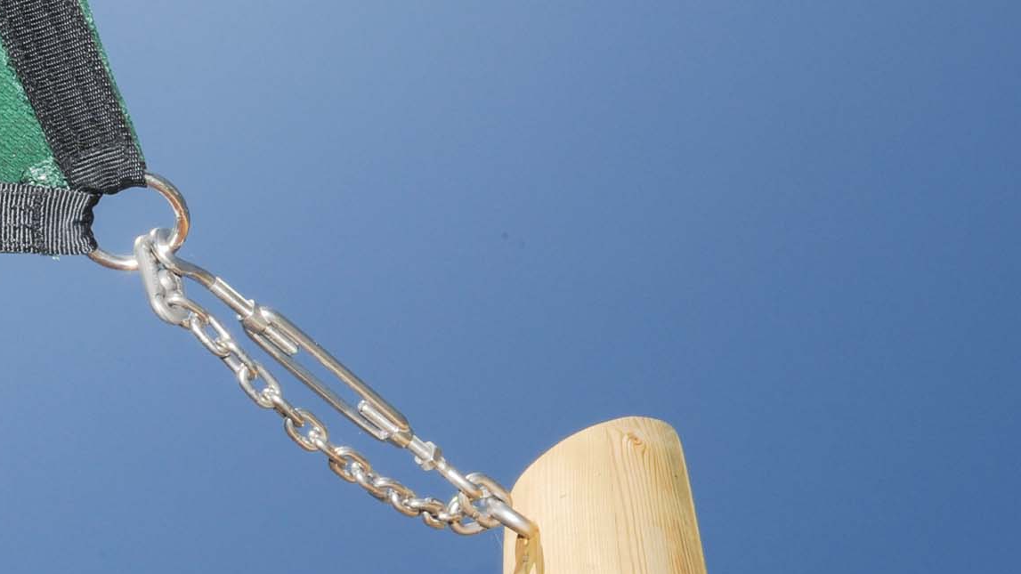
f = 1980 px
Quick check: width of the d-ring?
About 5.8 cm.
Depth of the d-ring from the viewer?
About 112.6 cm.
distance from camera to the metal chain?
About 118.2 cm.
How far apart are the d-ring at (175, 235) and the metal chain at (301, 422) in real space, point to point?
About 13.8 cm.
